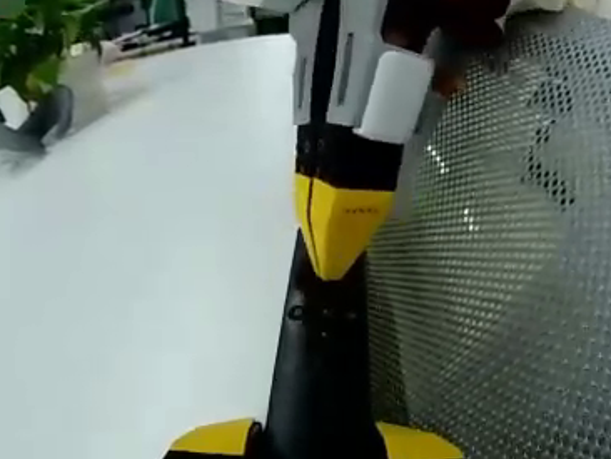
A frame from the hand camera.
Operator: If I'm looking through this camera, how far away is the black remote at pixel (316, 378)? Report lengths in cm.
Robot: Roughly 10.9 cm
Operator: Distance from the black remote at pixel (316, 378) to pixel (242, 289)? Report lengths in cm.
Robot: Roughly 8.2 cm
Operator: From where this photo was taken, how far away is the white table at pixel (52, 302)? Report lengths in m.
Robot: Roughly 0.179 m
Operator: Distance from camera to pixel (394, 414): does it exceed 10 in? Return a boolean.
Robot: False
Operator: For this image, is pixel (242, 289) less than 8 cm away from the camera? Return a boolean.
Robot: False
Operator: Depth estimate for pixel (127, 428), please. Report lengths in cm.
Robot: Roughly 11.8 cm
